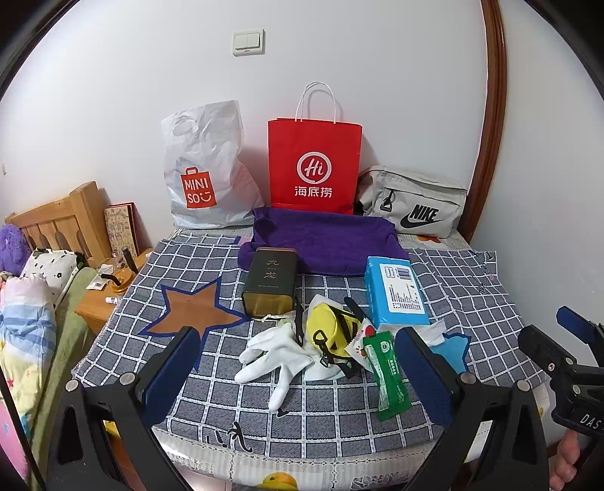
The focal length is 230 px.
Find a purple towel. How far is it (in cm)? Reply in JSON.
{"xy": [334, 244], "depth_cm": 55.4}
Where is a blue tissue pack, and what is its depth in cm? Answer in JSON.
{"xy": [395, 300], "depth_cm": 34.2}
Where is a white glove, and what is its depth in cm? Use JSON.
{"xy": [282, 352], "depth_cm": 28.3}
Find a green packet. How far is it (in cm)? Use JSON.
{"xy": [378, 346], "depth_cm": 29.9}
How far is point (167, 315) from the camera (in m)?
0.362
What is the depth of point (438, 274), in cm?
48.4
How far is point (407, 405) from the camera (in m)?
0.255
